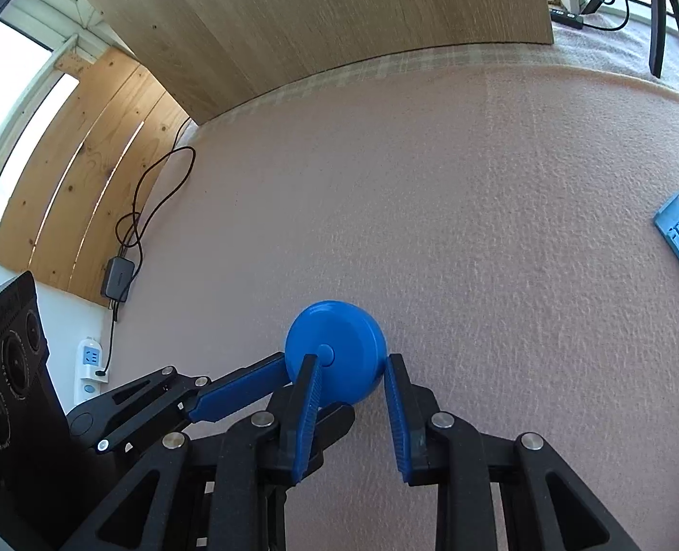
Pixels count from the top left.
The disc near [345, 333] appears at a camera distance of 12.4cm.
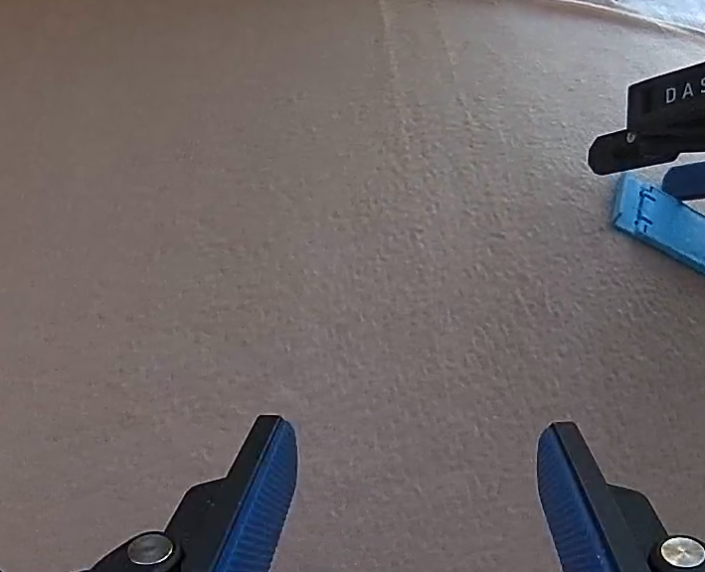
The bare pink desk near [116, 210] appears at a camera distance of 23.3cm.
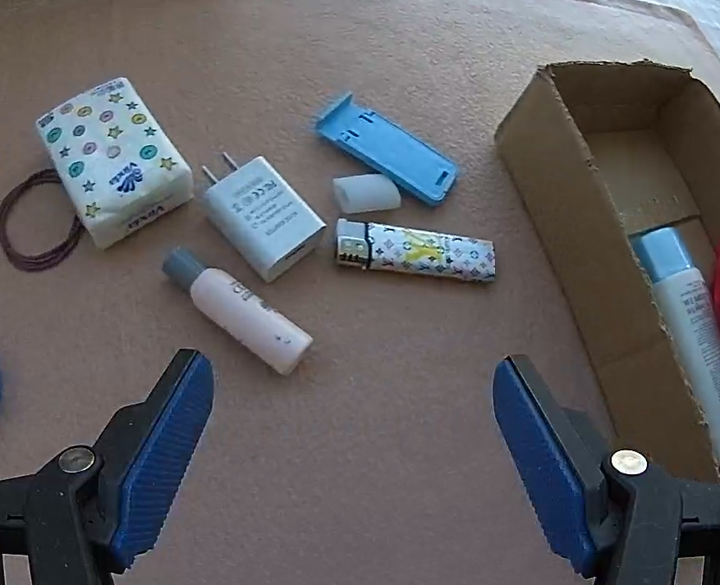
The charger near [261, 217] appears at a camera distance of 21.4cm.
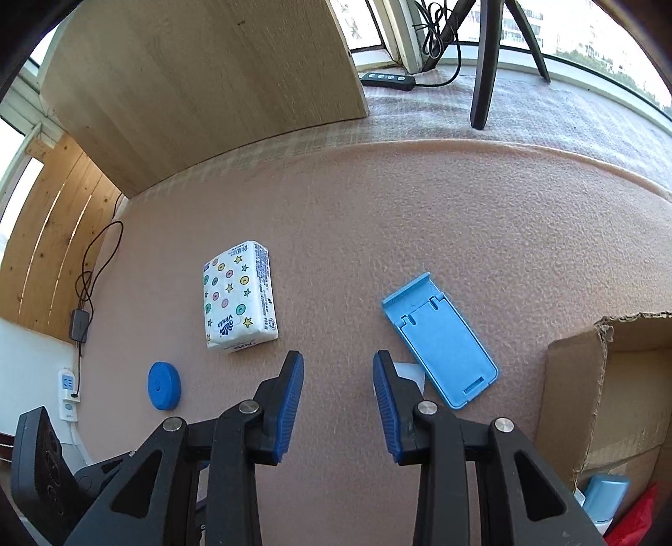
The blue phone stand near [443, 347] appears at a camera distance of 13.6cm.
